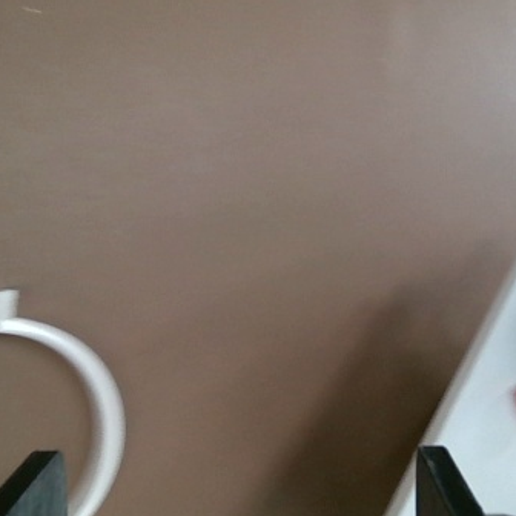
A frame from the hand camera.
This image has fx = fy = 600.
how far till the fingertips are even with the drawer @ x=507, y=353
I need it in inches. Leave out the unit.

11

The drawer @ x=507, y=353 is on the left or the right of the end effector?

right

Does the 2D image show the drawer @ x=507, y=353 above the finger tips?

yes

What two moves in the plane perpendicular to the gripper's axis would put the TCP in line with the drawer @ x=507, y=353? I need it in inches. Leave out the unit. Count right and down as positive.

(7, 2)

